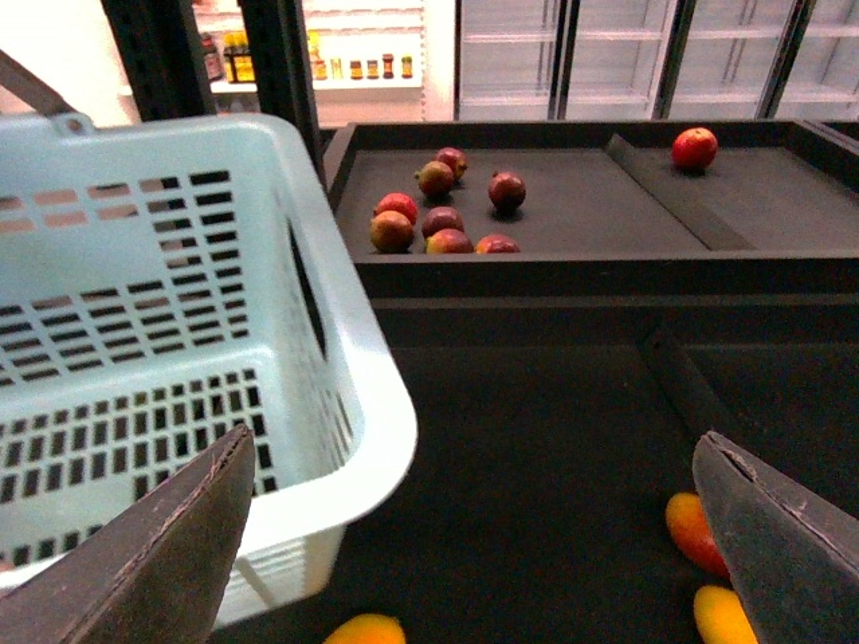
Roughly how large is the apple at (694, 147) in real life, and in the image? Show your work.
Physical size ≈ 9.2 cm
Endpoints: (694, 128), (694, 169)
Size in pixels = 169 - 128 = 41 px
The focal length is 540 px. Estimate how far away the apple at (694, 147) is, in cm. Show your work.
Distance = focal length · physical size / size in pixels = 540 · 9.2 / 41 = 121.2 cm
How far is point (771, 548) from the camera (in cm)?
8.0
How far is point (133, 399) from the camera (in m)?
0.41
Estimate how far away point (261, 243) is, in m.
0.37
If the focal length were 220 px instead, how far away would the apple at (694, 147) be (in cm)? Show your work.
Distance = focal length · physical size / size in pixels = 220 · 9.2 / 41 = 49.4 cm
